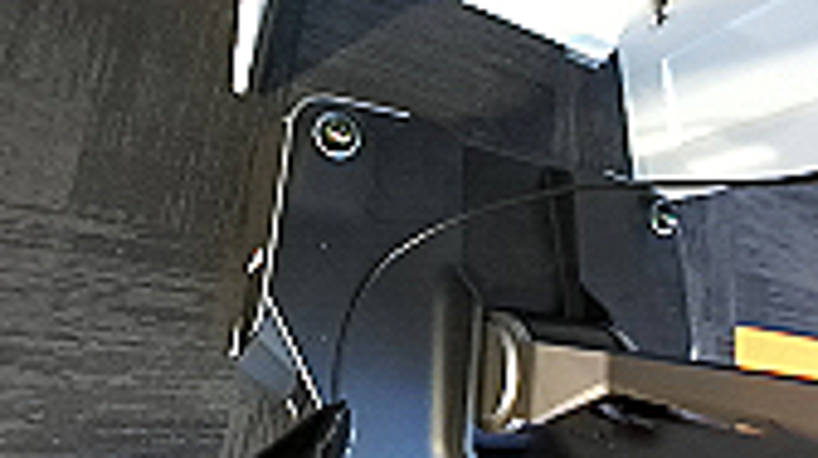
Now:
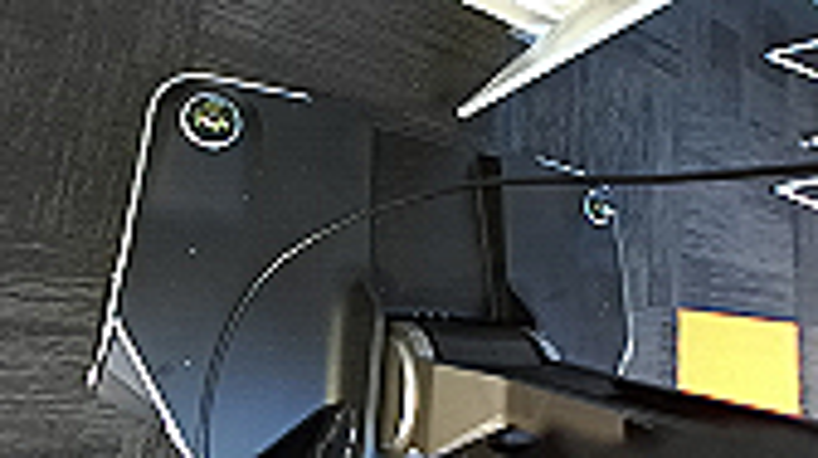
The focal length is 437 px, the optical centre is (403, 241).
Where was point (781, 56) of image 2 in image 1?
out of view
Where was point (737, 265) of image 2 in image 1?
[796, 285]
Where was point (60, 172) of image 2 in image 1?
[186, 179]
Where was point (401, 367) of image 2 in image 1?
[503, 347]
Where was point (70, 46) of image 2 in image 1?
[195, 72]
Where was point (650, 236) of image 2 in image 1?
[704, 251]
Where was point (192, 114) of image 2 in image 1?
[323, 129]
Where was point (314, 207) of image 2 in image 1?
[417, 210]
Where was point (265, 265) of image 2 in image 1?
[380, 259]
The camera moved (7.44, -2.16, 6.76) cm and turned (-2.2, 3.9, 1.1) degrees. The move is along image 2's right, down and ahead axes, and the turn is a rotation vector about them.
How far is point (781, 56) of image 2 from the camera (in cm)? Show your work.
Match in image 1: out of view, so can't triangulate
Estimated depth ≈ 168.0 cm
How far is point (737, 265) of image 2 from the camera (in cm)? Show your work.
Match in image 1: (796, 285)
Lens distortion: small
Corrected for the turn = (796, 285) rotated by (2.2, -3.9, -1.1) degrees = (745, 259)
Shift in x = 745 − 737 = 8 px, too small to triangulate
Estimated depth ≈ 134.3 cm
